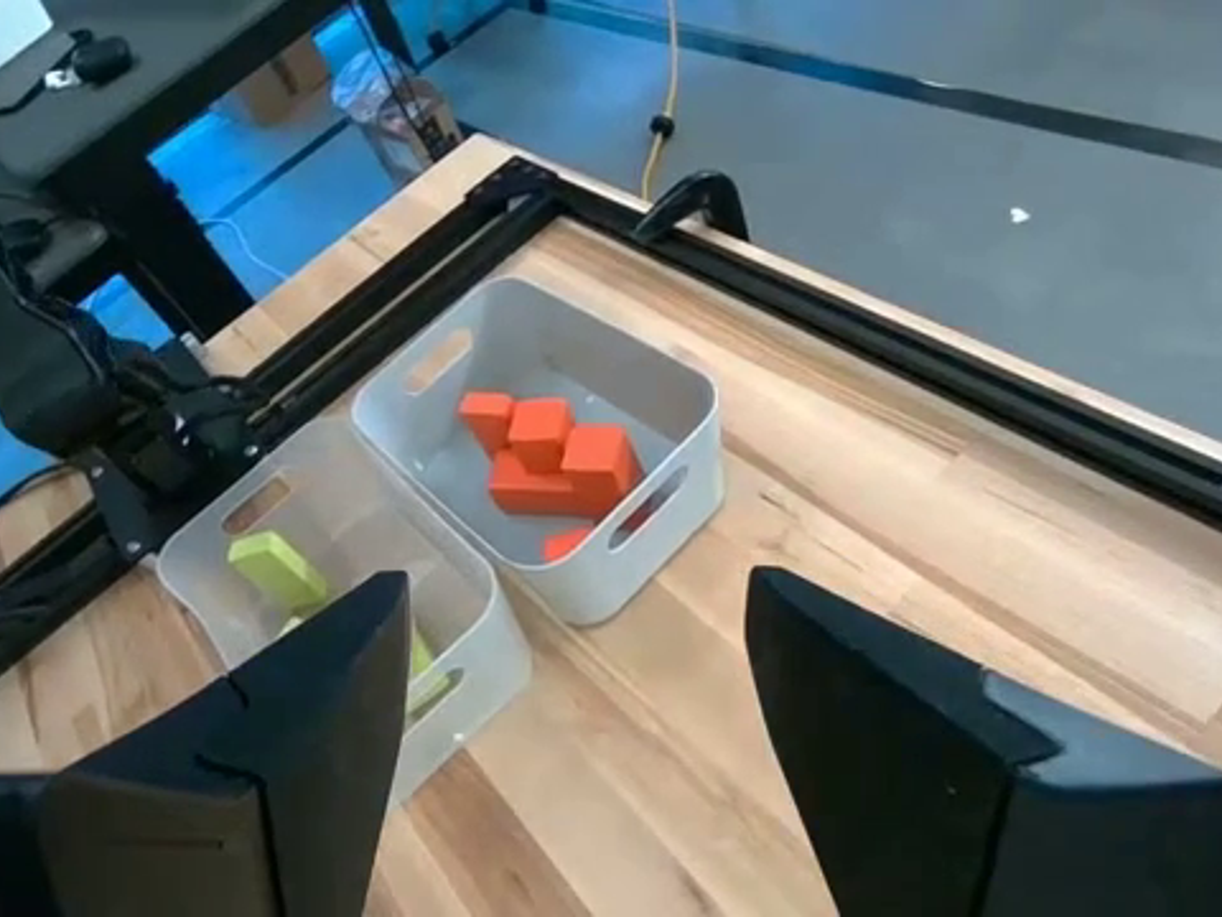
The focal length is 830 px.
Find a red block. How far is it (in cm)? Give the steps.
Location: (540, 421)
Opposite edges: (540, 398), (540, 472)
Span in pixels = 472 - 398 = 74 px
Real span: about 4.2 cm
Depth = focal length * real span / span in pixels = 830 * 4.2 / 74 = 47.1 cm
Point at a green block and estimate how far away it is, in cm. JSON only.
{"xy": [266, 559], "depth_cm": 48.8}
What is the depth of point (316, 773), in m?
0.07
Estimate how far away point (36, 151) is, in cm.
82.7
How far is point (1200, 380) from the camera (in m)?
1.33
